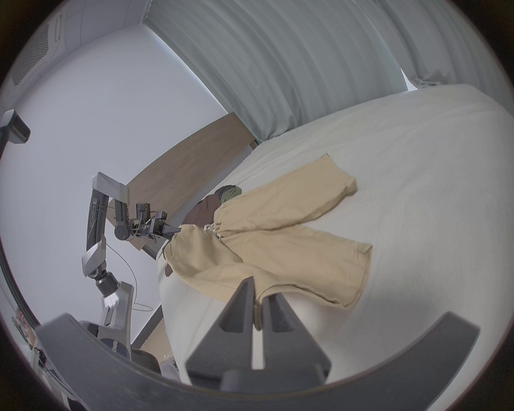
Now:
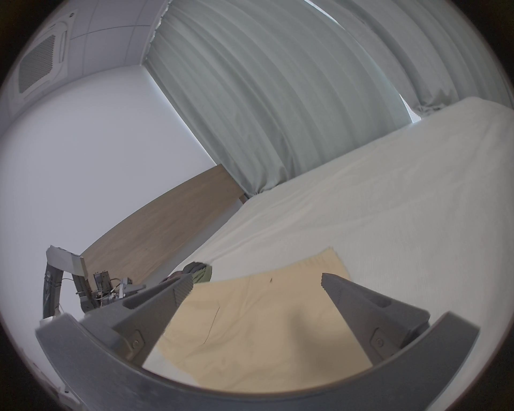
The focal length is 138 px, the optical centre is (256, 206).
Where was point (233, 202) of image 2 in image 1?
[245, 148]
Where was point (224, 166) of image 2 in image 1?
[236, 114]
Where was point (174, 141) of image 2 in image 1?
[187, 92]
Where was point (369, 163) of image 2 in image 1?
[362, 114]
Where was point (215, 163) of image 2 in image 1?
[227, 111]
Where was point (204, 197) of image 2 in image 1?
[219, 142]
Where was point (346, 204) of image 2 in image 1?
[340, 137]
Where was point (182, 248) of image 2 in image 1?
[204, 186]
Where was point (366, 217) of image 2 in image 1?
[350, 141]
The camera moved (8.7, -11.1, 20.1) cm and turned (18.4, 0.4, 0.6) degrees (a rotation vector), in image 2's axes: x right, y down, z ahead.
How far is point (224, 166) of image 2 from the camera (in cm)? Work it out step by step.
In image 1: (236, 114)
Lens distortion: too large to triangulate
Estimated depth ≈ 133.3 cm
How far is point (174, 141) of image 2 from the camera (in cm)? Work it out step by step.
In image 1: (187, 92)
Lens distortion: too large to triangulate
Estimated depth ≈ 115.6 cm
